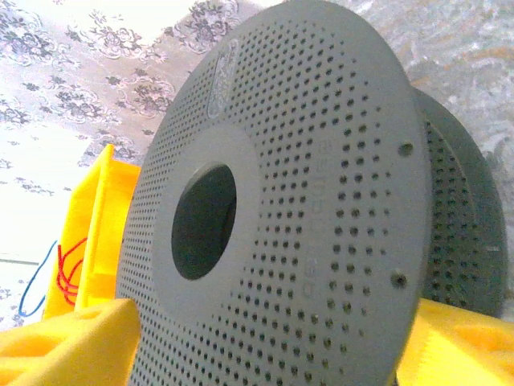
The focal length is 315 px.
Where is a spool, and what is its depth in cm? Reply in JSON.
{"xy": [321, 201], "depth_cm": 8.8}
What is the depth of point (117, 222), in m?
0.26
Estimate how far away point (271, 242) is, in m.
0.10
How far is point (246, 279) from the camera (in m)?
0.10
